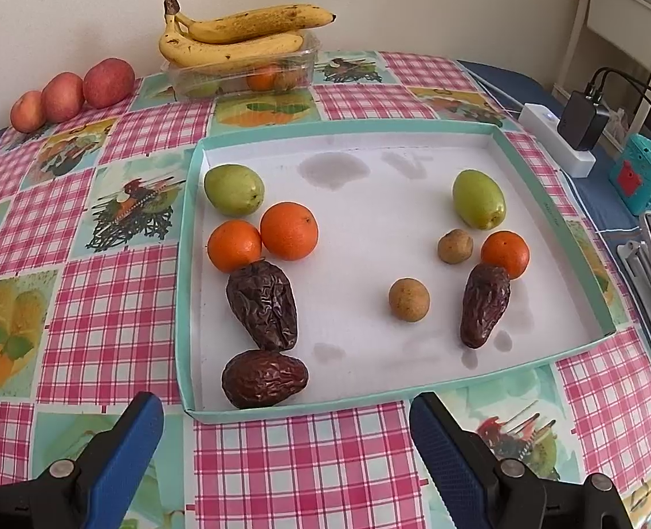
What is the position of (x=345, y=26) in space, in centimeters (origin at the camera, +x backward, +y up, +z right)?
(-45.4, 36.8, 4.1)

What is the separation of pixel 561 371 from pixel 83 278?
0.362m

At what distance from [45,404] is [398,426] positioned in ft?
0.750

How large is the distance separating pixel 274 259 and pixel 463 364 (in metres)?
0.141

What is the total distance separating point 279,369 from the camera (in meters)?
0.167

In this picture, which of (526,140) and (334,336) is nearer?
(334,336)

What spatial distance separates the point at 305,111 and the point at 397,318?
0.245 m

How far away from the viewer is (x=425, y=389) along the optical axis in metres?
0.175

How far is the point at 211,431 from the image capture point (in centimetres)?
17.1

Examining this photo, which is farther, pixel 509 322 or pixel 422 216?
pixel 422 216

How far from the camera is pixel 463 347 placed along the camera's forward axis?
20.7cm

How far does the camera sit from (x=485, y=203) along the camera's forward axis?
0.237m

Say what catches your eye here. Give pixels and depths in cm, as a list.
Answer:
- power strip (558,137): 33.8 cm
- green fruit (234,190): 23.3 cm

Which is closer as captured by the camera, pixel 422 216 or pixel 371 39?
pixel 422 216

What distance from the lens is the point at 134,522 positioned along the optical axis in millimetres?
132

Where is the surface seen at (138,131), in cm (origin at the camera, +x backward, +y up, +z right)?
(-33.4, 15.5, -20.2)

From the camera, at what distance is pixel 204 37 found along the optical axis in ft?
1.124

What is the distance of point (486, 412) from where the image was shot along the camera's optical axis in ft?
0.603
